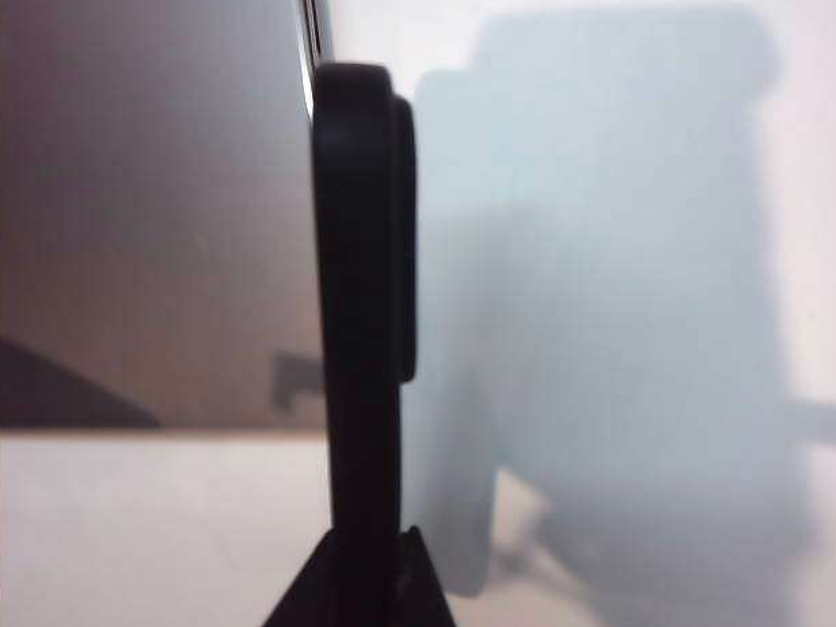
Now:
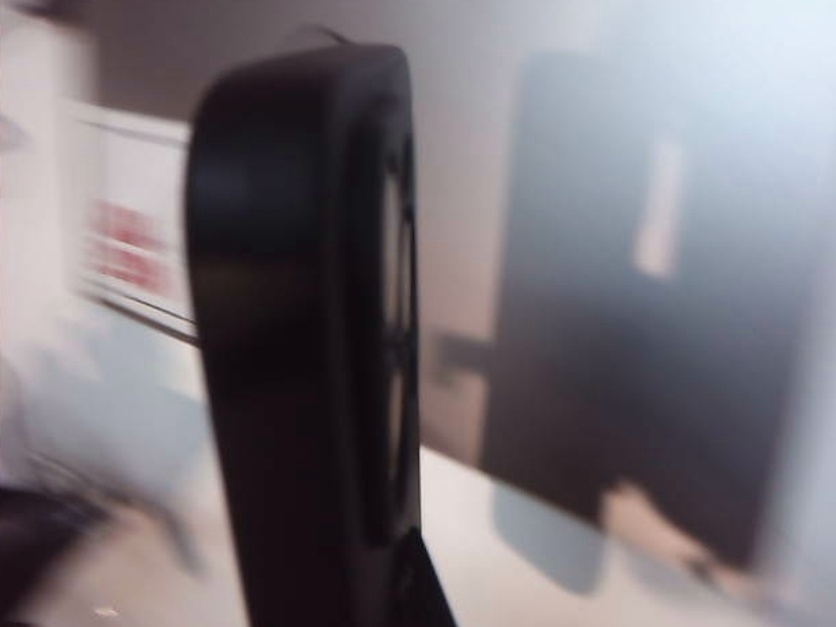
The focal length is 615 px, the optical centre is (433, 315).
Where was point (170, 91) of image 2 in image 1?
out of view
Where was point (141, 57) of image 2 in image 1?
out of view
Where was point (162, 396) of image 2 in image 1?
out of view
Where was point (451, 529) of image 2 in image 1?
[155, 505]
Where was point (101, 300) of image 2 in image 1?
out of view
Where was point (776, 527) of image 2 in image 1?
hidden
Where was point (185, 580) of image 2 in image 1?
out of view
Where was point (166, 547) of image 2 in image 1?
out of view
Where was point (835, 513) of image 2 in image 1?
hidden
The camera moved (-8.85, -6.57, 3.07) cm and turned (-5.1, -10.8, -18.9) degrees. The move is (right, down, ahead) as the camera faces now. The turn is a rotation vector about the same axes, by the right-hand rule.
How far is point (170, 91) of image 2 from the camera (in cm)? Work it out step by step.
Match in image 1: out of view, so can't triangulate
Depth by eye ≈ 28.1 cm
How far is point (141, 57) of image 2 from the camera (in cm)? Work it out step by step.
Match in image 1: out of view, so can't triangulate
Depth by eye ≈ 28.8 cm
